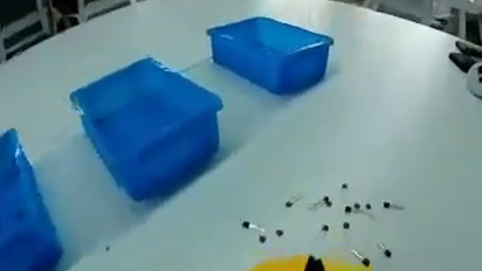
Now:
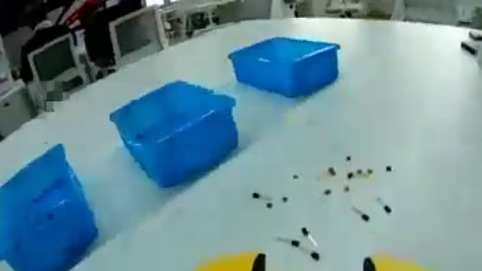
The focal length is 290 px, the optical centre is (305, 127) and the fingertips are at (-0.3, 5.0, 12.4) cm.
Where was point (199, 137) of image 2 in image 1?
[177, 144]
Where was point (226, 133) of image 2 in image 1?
[208, 139]
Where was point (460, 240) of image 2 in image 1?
out of view
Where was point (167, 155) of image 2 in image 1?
[140, 163]
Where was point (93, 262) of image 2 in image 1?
out of view
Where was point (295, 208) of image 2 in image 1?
[291, 245]
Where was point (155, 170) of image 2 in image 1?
[125, 178]
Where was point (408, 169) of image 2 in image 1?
[404, 205]
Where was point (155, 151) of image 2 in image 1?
[126, 158]
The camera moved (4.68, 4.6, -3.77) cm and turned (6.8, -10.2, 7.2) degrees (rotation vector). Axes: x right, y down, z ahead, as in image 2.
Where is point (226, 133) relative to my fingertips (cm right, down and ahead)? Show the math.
Match in image 1: (208, 139)
Lens distortion: small
With the camera's turn undone = (208, 139) rotated by (-6.8, 10.2, -7.2) degrees = (266, 181)
Disparity in y = 181 − 133 = 48 px
Pixels from centre = 181 − 127 = 54 px
Depth = (focal length × move down − pixels from centre × move ahead) / disparity = (290 × 4.6 − 54 × (-3.77)) / 48 = (1334 − (-203.58)) / 48 = 1537.58 / 48 = 32.0 cm
Right of the camera ≈ -8.9 cm
Down from the camera ≈ 0.6 cm
From the fingertips = (right, down, depth) − fingertips = (-8.9, 0.6, 32.0) − (-0.3, 5.0, 12.4) = (-8.6, -4.4, 19.6) cm
Between the fingers? no
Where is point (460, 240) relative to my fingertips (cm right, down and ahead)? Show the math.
Match in image 1: out of view, so can't triangulate
Depth ≈ 17.9 cm
Right of the camera ≈ 11.4 cm
Down from the camera ≈ 8.2 cm
From the fingertips = (right, down, depth) − fingertips = (11.4, 8.2, 17.9) − (-0.3, 5.0, 12.4) = (11.7, 3.2, 5.5) cm
Between the fingers? no
